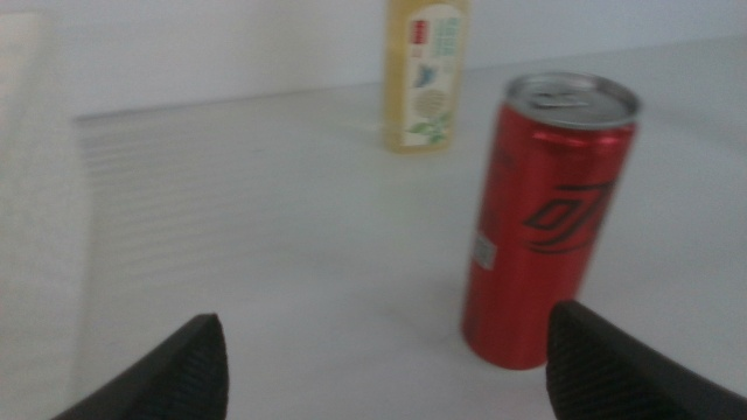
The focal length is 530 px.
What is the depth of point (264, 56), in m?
0.544
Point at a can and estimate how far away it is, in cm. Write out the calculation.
Location: (547, 218)
Edge pixels: (482, 202), (597, 235)
Size in pixels = sqrt((597 - 482)**2 + (235 - 202)**2) = 120 px
Physical size ~ 5.2 cm
Distance = focal length * physical size / size in pixels = 530 * 5.2 / 120 = 23.0 cm
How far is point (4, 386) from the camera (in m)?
0.190
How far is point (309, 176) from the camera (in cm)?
45.1
